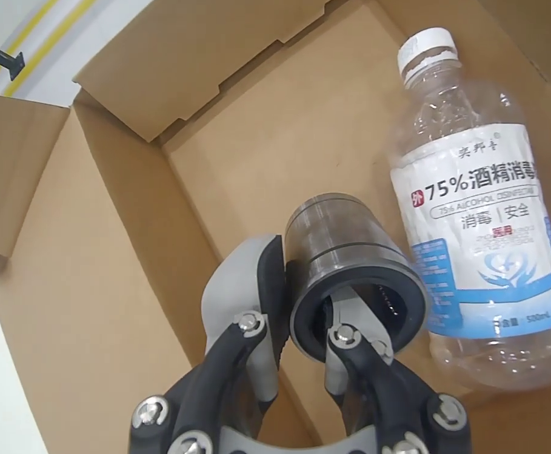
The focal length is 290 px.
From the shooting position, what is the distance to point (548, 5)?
0.13 metres

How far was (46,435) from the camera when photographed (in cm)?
27.0

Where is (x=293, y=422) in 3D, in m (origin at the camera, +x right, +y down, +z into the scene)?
(0.011, 0.133, 0.183)

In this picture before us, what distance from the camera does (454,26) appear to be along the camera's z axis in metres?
0.15

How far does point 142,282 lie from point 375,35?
22.8cm

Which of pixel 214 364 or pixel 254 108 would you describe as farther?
pixel 254 108

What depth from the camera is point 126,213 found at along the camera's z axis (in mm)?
192

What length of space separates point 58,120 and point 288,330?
0.737 feet

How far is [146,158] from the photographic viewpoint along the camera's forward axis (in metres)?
0.24

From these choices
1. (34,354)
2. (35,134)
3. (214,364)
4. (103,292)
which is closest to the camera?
(214,364)

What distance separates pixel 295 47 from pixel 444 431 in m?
0.25

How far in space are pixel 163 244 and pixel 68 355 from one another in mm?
144

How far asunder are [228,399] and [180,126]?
0.24 m

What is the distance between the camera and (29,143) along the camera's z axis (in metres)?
0.23

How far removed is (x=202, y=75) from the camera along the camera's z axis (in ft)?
0.74

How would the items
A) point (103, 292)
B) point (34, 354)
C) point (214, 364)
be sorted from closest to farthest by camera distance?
point (214, 364) < point (103, 292) < point (34, 354)

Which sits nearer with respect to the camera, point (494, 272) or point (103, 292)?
point (494, 272)

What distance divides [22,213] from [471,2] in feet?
1.18

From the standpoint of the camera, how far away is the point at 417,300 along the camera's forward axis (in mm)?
102

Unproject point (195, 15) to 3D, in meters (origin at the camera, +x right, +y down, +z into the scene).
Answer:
(-0.051, -0.135, 0.199)

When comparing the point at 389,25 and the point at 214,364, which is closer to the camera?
the point at 214,364

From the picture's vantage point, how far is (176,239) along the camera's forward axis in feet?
0.69

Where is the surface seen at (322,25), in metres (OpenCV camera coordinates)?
(0.035, -0.149, 0.224)
